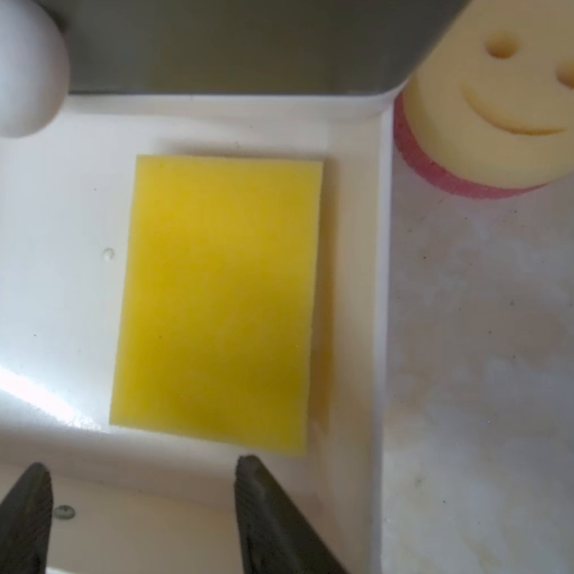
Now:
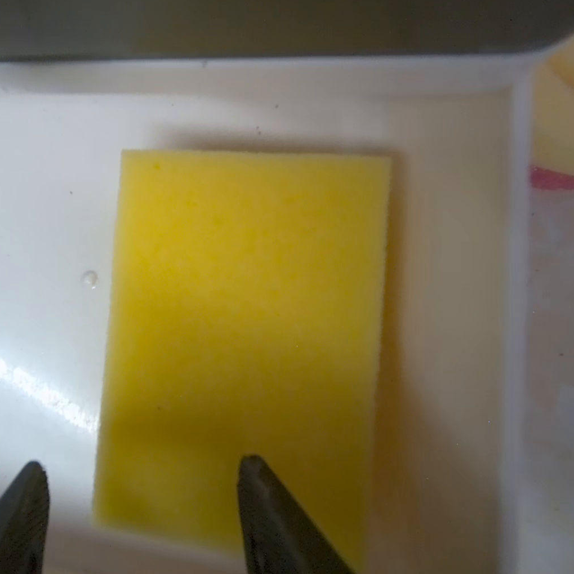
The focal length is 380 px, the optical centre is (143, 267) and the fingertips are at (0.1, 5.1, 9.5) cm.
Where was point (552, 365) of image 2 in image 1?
[482, 340]
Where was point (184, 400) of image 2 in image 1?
[178, 332]
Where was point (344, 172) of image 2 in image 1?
[292, 172]
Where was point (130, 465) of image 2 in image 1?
[139, 379]
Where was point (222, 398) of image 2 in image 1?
[205, 331]
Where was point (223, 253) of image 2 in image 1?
[208, 229]
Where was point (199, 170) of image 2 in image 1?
[192, 170]
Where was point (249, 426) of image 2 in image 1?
[224, 350]
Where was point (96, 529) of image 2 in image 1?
[111, 430]
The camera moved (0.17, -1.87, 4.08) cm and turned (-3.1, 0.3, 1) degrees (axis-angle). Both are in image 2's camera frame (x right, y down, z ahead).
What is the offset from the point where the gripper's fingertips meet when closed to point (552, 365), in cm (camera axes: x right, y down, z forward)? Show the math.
In image 1: (482, 340)
Lens distortion: small
Without the rotation = (482, 340) rotated by (3.1, -0.3, -1) degrees = (477, 313)
Disparity in x = 477 − 552 = -75 px
Pixels from centre = 477 − 143 = 334 px
Depth = (focal length × move right − pixels from centre × move ahead) ÷ disparity = (380 × 0.17 − 334 × 4.08) ÷ (-75) = (64.6 − 1362.72) ÷ (-75) = -1298.12 ÷ (-75) = 17.3 cm
Right of the camera ≈ 18.8 cm
Down from the camera ≈ 4.2 cm
Offset = (right, down, depth) − fingertips = (18.8, 4.2, 17.3) − (0.1, 5.1, 9.5) = (18.7, -0.9, 7.8) cm
Would closing now pinch that exact spot? no
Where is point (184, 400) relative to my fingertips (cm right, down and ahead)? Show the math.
In image 1: (178, 332)
Lens distortion: small
Without the rotation = (178, 332) rotated by (3.1, -0.3, -1) degrees = (177, 310)
Disparity in y = 310 − 400 = -90 px
Pixels from centre = 310 − 267 = 43 px
Depth = (focal length × move down − pixels from centre × move ahead) ÷ disparity = (380 × (-1.87) − 43 × 4.08) ÷ (-90) = (-710.6 − 175.44) ÷ (-90) = -886.04 ÷ (-90) = 9.8 cm
Right of the camera ≈ 1.1 cm
Down from the camera ≈ 3.2 cm
Offset = (right, down, depth) − fingertips = (1.1, 3.2, 9.8) − (0.1, 5.1, 9.5) = (1.0, -1.9, 0.3) cm
Would closing now pinch that exact spot? maybe
